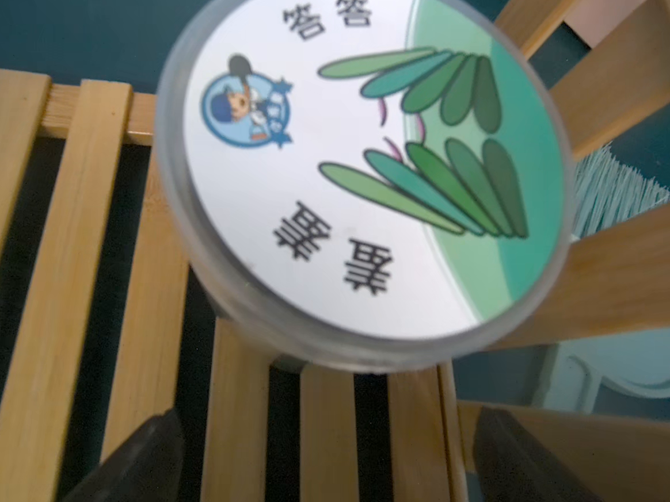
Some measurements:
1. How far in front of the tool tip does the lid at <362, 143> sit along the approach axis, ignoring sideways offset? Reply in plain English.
Along the tool axis, the lid at <362, 143> sits beyond the tool tip by 1.6 cm.
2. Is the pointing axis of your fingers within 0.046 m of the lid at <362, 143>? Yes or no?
No
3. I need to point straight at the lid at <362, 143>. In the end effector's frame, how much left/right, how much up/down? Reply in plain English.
The alignment correction needed for the lid at <362, 143> in the gripper's own frame is 0.7 cm right and 6.5 cm up.
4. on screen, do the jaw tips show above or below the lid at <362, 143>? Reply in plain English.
The jaw tips appear below the lid at <362, 143> in the picture.
